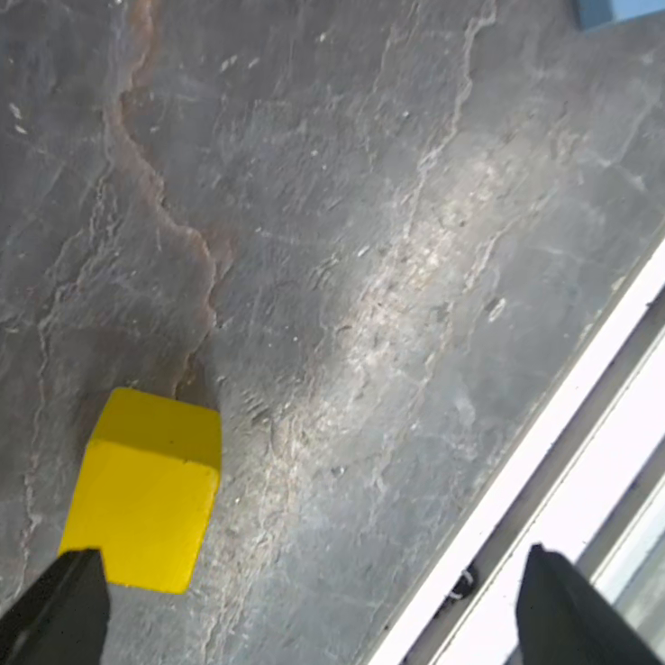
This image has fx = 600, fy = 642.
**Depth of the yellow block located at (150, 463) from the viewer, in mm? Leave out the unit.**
130

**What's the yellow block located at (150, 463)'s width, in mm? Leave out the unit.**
29

